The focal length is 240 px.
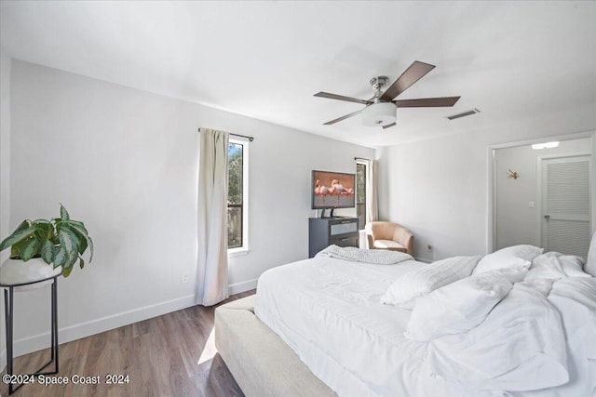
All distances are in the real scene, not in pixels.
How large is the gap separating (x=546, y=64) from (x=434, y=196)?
2.69 meters

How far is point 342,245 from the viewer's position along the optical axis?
4031 millimetres

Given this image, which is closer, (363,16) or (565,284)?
(565,284)

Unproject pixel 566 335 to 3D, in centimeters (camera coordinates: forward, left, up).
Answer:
(85, -95, -49)

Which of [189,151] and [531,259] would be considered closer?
[531,259]

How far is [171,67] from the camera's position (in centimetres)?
209

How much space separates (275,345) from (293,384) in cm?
30

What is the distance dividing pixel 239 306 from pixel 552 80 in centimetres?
364

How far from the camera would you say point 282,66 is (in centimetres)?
207

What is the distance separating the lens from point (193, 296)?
2.89m

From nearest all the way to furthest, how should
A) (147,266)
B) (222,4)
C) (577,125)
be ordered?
(222,4) < (147,266) < (577,125)

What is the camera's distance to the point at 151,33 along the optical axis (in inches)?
65.4

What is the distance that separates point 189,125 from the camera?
2855mm

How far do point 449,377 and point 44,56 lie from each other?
132 inches

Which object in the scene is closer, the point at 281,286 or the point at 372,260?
the point at 281,286

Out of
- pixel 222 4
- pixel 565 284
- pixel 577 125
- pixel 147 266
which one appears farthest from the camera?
pixel 577 125

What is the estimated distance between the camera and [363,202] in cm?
529

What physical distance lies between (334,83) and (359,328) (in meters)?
2.12

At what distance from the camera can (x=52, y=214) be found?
2.12m

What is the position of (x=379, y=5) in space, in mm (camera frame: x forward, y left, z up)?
(1392, -474, 1127)

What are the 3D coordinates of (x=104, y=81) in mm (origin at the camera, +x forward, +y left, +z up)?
(2352, 1900, 1154)

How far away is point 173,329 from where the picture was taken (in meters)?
2.38

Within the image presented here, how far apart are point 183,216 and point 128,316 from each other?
114cm
